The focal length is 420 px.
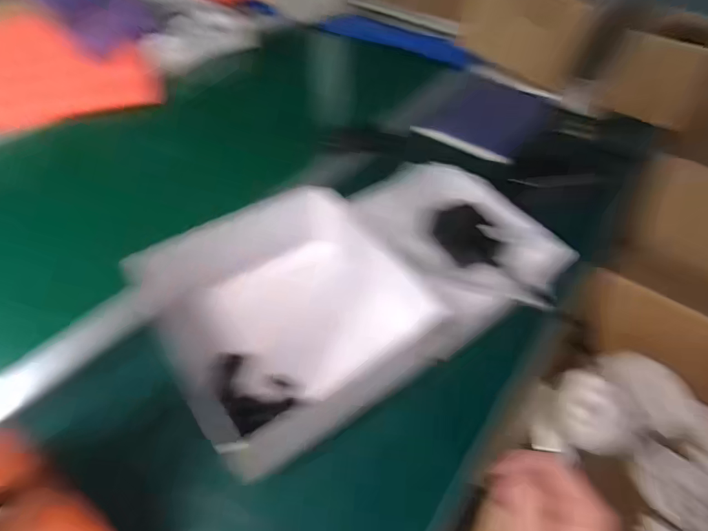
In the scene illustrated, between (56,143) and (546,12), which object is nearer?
(546,12)

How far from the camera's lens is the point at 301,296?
45.7cm

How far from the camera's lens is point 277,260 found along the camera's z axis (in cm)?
46.3

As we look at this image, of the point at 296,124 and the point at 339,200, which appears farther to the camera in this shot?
the point at 296,124

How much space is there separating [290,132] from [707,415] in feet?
3.464

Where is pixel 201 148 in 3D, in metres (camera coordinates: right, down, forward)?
(-0.382, -0.293, 1.064)

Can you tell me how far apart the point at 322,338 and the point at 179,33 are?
812mm

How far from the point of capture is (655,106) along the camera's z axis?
0.750m

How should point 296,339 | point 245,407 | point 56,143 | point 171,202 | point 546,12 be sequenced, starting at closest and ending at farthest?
point 245,407
point 296,339
point 546,12
point 56,143
point 171,202

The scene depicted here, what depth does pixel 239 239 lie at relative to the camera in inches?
17.64

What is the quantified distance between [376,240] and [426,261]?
58 millimetres

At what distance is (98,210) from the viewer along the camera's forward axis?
0.927 meters

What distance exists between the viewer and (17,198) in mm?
766

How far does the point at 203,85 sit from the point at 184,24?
0.125 m

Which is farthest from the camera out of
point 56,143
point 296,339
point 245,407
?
point 56,143

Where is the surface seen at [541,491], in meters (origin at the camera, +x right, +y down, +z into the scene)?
(0.145, 0.174, 0.328)

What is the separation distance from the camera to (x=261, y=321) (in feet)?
1.455

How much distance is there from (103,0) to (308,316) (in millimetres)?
809

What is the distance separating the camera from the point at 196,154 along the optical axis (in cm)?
106.8

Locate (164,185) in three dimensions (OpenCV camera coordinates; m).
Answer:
(-0.458, -0.194, 1.026)

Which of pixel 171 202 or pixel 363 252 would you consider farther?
pixel 171 202

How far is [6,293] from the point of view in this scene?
2.570ft

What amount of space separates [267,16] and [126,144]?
1.484 ft
